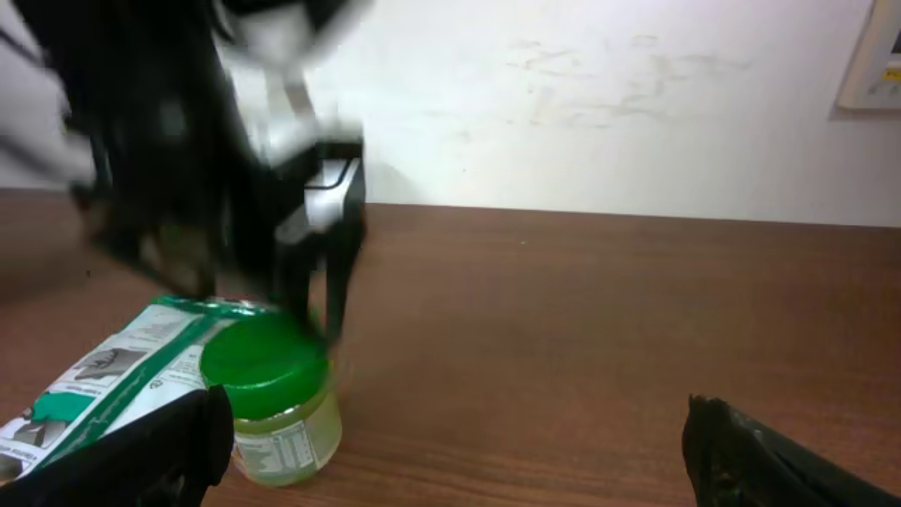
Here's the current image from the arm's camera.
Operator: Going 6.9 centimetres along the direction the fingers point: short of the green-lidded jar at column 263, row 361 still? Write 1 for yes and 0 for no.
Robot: 1
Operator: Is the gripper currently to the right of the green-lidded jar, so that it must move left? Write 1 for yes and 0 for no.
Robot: 1
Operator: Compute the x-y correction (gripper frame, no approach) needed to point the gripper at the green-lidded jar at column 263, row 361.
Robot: 9.7 centimetres to the left / 8.2 centimetres down
